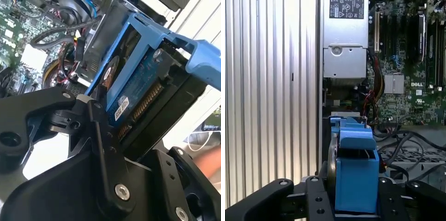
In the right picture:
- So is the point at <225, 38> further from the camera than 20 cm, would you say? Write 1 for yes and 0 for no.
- 1
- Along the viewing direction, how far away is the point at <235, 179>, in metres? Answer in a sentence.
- The point at <235, 179> has a depth from the camera of 0.437 m.
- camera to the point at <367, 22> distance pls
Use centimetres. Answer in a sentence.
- The distance from the camera to the point at <367, 22> is 26.3 cm.
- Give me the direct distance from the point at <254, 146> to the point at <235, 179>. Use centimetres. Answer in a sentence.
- The 3D distance between the point at <254, 146> and the point at <235, 179> comes to 9.8 cm.
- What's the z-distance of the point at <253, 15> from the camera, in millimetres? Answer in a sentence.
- In camera coordinates, the point at <253, 15> has a depth of 427 mm.
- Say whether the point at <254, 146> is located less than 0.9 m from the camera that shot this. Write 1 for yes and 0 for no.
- 1
